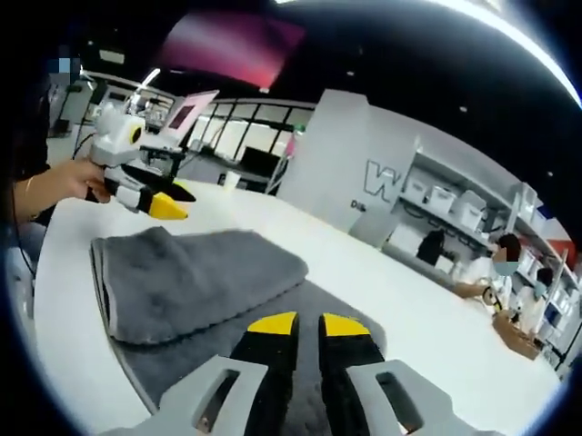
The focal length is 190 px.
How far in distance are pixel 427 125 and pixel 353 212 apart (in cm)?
185.0

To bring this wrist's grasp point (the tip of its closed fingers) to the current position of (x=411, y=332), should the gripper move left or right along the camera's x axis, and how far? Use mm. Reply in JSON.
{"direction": "right", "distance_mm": 212}

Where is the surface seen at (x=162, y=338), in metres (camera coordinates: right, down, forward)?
(-0.119, 0.095, 0.110)

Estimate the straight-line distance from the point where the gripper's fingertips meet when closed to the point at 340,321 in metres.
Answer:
0.035

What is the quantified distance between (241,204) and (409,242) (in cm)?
205.2

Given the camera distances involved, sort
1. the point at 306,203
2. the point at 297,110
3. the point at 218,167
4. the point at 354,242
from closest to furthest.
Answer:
the point at 354,242, the point at 218,167, the point at 306,203, the point at 297,110

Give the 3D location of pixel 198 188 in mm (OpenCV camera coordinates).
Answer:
(-409, -152, 669)

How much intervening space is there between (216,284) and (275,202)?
0.908 metres

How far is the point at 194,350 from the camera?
0.125 metres

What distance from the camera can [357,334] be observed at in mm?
79

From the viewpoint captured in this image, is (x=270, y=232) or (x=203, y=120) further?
(x=203, y=120)

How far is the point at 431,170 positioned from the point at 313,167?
1715 millimetres

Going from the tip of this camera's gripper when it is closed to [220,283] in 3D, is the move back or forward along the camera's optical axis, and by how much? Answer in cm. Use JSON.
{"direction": "forward", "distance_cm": 8.7}

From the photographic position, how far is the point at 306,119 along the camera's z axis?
3.476 m

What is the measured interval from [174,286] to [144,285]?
0.117 feet

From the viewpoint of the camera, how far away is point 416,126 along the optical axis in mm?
2254

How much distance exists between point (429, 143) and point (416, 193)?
1.054 meters

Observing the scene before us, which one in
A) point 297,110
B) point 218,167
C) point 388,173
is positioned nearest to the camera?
point 218,167

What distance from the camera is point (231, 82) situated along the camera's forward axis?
0.514 metres

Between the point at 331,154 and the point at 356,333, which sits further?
the point at 331,154

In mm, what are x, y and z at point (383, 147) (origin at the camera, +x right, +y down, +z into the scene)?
(1191, -1178, 2499)

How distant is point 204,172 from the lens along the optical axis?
223.9cm

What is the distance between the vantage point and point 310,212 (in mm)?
2924

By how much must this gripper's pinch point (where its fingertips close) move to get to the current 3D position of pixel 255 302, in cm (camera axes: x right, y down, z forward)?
(-7.1, 4.1, 9.8)

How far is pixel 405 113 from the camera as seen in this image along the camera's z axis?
7.489 feet

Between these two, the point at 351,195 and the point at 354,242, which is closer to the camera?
the point at 354,242

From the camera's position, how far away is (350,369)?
2.19 inches
